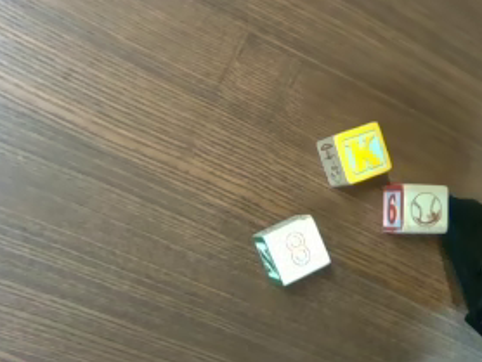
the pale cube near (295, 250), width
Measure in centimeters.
3.4 centimeters.

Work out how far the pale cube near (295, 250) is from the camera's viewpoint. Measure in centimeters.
30.7 centimeters.

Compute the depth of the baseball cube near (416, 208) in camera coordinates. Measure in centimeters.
33.3 centimeters.

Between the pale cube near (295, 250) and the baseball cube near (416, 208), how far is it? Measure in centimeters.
7.9 centimeters.

